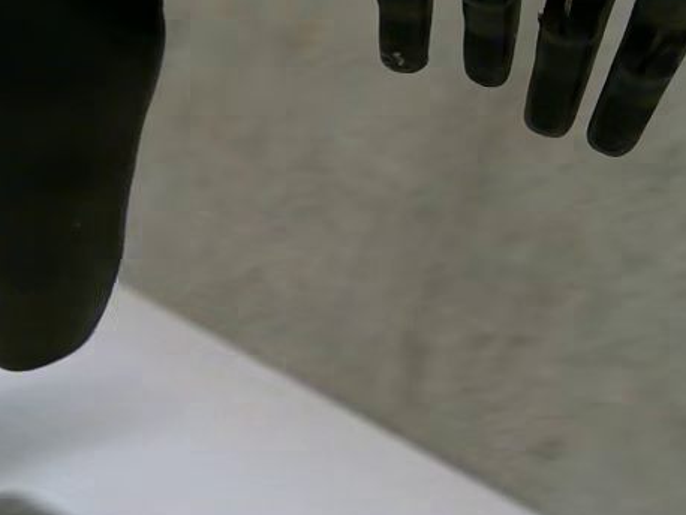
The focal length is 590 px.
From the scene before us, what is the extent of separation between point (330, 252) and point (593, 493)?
1.317ft

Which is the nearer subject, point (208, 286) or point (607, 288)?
point (607, 288)

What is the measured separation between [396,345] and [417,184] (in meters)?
0.189

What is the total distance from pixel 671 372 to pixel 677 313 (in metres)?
0.059

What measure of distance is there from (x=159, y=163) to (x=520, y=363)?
0.564 meters

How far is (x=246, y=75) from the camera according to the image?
790 mm

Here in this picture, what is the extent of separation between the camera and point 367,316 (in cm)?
71.2

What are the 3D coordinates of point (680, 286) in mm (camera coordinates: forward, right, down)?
(557, 331, 29)

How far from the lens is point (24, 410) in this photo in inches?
21.70

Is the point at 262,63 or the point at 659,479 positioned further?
the point at 262,63

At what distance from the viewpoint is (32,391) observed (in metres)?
0.581

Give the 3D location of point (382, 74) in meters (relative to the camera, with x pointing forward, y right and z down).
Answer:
(0.701, 0.048, -0.216)

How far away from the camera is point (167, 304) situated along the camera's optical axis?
33.59 inches

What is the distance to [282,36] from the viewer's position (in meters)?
0.765

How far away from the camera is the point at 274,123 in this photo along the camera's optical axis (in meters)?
0.771

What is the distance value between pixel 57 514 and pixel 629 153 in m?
0.597

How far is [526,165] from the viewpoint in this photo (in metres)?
0.626

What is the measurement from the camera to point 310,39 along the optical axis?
2.446 ft

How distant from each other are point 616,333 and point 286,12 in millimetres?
551

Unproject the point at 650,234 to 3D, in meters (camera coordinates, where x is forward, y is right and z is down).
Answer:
(0.570, 0.307, -0.023)
